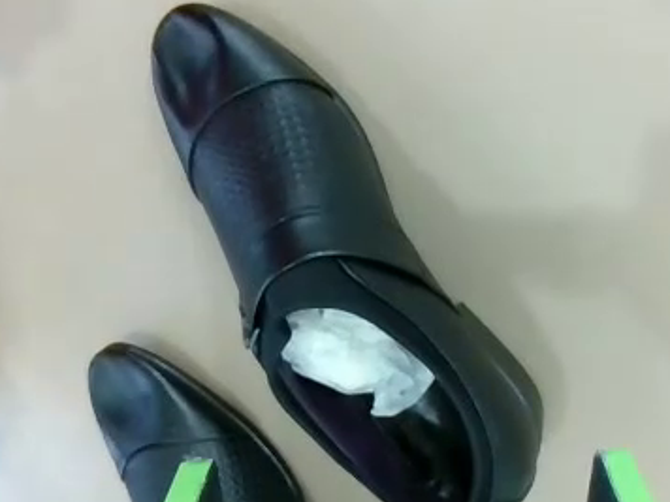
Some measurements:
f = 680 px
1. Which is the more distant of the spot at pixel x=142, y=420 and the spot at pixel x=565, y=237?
It's the spot at pixel x=142, y=420.
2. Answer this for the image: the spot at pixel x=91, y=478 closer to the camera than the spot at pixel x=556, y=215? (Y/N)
N
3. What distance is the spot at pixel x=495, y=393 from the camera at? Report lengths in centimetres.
I'd say 25.2 centimeters.
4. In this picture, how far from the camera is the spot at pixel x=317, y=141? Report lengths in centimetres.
Roughly 28.0 centimeters from the viewpoint.
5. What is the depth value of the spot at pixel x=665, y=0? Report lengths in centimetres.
Maybe 25.1 centimeters.
